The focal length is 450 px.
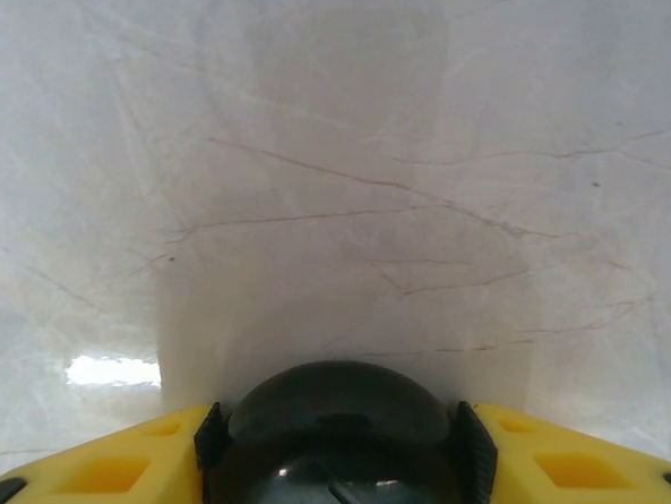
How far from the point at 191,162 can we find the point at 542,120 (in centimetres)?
5.7

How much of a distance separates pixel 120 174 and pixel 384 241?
4.6cm

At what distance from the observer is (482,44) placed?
67 millimetres

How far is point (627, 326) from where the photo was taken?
84 millimetres

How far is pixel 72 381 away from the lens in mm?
90

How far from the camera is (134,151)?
73mm

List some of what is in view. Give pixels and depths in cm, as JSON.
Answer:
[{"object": "round black charging case", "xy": [337, 424], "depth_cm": 7.0}]

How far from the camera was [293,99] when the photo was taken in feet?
0.229

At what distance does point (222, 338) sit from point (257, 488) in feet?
0.092

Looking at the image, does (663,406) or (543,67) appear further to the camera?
(663,406)

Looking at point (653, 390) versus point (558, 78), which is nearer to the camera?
point (558, 78)

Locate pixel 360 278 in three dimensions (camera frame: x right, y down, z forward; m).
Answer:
(0.005, 0.005, 0.081)

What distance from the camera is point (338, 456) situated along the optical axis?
69 mm

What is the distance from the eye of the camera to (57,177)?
0.075m

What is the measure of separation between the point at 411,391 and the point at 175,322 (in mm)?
46

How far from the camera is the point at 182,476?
0.219 feet

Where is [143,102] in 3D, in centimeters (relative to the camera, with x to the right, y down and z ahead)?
(-3.0, -2.4, 7.0)

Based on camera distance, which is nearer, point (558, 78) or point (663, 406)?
point (558, 78)
